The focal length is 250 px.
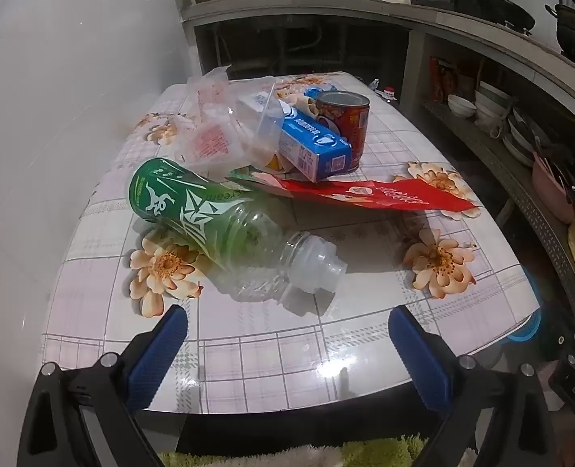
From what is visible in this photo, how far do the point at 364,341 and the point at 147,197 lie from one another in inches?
8.93

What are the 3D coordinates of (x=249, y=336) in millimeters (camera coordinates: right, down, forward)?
(-29, 79, 179)

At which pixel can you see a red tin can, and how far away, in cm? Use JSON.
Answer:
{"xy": [345, 123], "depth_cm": 25.1}

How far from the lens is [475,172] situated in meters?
0.943

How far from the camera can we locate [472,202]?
10.48 inches

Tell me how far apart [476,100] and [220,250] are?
43.50 inches

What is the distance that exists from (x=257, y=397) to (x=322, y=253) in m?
0.113

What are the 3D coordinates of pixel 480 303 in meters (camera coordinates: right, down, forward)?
(0.186, 0.066, 0.180)

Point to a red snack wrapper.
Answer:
(369,196)

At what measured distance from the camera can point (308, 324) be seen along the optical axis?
185mm

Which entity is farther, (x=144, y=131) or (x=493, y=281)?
(x=144, y=131)

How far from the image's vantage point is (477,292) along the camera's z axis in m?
0.187

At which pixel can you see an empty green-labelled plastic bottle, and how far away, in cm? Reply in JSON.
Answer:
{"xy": [203, 227], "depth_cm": 17.7}

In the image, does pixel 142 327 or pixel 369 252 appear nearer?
pixel 142 327

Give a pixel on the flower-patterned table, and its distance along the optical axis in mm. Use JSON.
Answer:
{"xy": [268, 357], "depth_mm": 168}

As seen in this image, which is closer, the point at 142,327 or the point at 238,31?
the point at 142,327

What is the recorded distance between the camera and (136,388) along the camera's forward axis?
0.058 metres

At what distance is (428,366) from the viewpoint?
0.066 m

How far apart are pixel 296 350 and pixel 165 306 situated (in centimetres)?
11.9

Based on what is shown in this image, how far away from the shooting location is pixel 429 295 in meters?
0.193

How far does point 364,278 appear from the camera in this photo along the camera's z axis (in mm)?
209
